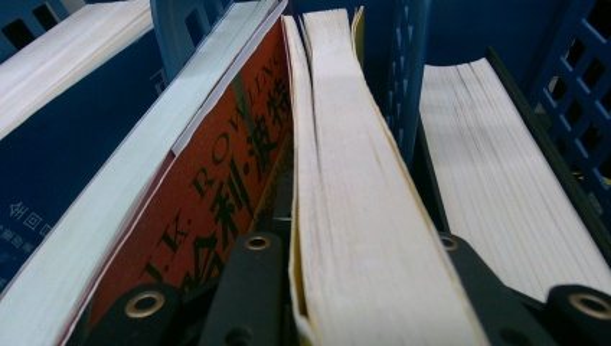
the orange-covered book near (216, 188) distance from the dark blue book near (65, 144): 59 millimeters
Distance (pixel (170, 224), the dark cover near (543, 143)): 125 millimeters
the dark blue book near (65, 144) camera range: 109 millimeters
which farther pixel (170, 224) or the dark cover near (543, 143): the dark cover near (543, 143)
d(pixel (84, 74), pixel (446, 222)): 134 millimeters
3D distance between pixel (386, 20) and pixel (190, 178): 141 millimeters
